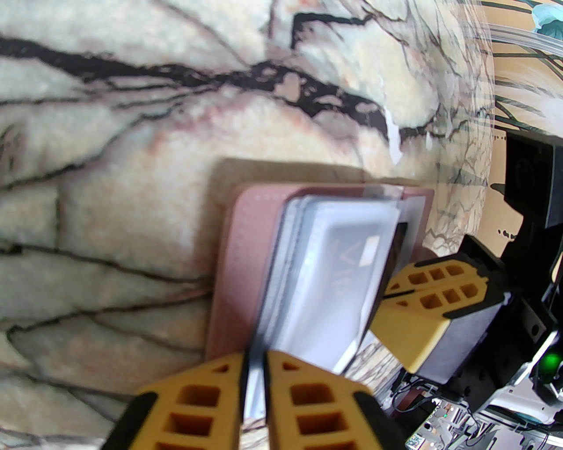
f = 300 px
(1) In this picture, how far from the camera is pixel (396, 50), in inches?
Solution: 4.3 in
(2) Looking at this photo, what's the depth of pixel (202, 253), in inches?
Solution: 2.9 in
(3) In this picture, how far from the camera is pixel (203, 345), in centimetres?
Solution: 8.2 cm
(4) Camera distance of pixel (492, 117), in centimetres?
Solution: 43.4 cm
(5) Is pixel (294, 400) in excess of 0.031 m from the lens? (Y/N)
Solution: Y
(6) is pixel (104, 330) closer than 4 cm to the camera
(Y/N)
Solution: N
